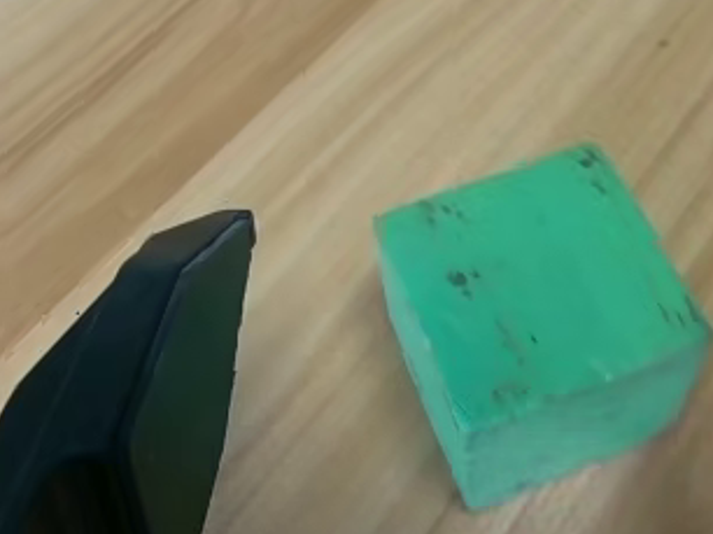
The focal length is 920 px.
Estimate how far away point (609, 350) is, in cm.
13.2
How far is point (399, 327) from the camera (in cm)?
16.1
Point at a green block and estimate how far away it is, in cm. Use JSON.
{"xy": [537, 318], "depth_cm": 13.5}
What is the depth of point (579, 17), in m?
0.226
